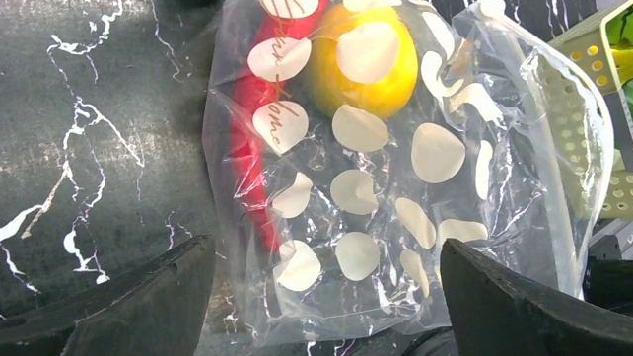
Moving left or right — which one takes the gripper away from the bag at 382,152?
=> Left.
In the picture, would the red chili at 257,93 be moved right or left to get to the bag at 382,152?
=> Right.
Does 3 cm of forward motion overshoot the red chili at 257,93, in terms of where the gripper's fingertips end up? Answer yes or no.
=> No.
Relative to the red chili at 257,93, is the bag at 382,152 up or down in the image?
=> Down.
